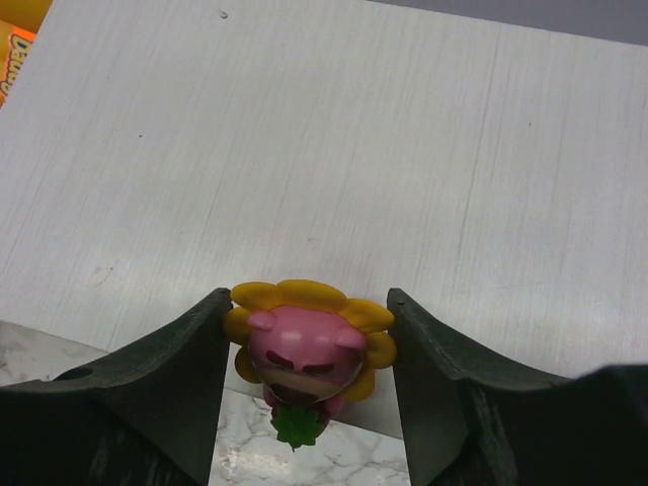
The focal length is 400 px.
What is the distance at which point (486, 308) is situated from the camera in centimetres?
16.4

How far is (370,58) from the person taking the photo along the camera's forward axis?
7.68 inches

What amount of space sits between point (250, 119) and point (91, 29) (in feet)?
0.348

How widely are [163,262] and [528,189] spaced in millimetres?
166

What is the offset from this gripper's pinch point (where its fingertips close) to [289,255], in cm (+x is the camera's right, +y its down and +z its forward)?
(-1.1, -1.5, 2.6)

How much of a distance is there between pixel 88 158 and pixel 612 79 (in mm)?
253

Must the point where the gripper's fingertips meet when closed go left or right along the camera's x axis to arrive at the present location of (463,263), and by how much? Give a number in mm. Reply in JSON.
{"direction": "right", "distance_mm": 64}

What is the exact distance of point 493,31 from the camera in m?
0.194

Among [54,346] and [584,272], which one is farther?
[54,346]

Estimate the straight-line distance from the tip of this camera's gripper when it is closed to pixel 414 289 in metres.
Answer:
0.047

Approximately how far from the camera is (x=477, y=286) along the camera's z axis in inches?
6.56

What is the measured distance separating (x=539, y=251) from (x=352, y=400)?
0.102 meters

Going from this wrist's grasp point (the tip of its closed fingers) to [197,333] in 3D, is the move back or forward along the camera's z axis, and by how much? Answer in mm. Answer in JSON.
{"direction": "back", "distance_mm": 48}

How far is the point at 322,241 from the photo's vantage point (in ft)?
0.577

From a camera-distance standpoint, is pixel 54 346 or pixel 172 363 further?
pixel 54 346

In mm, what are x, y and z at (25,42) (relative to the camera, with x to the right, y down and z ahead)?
(-368, -248, 481)

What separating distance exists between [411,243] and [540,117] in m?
0.085

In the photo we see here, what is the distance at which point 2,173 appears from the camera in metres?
0.194

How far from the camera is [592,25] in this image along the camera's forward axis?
20.3cm

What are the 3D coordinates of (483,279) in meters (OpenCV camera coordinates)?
(0.066, 0.015, 0.167)

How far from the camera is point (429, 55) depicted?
0.193 meters

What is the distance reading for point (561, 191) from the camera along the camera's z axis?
0.569ft

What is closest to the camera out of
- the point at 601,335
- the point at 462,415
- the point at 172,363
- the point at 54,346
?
the point at 462,415

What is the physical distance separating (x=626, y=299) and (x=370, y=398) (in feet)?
0.370

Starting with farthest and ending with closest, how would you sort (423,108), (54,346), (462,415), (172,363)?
(54,346) → (423,108) → (172,363) → (462,415)

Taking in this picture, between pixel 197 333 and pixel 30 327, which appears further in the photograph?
pixel 30 327

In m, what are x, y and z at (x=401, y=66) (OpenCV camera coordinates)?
(0.036, -0.087, 0.193)
